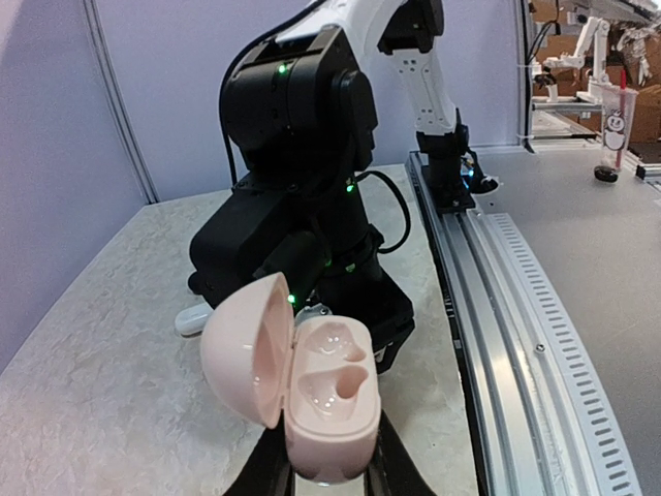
Please determine whether point (103, 277) is closer to the camera than point (274, 348).
No.

How far into the scene is the open pale-pink pebble-shaped charging case located at (322, 403), counting from the camera in centimeters? Number only.
7.2

how far apart the open pale-pink pebble-shaped charging case located at (322, 403) and point (174, 136)
(Unit: centimeters) Number only.
93.3

How much extra depth does point (174, 136) have over point (42, 217) in centimeters? Number only.
28.6

Give the depth of point (551, 208) relative to the camera. (Unit: centimeters) Number only.
51.6

Which of point (227, 88) or point (557, 344) is the shorter distance from the camera?
point (227, 88)

what is distance between point (42, 217) and point (103, 277)
(Unit: centimeters) Number only.
19.3

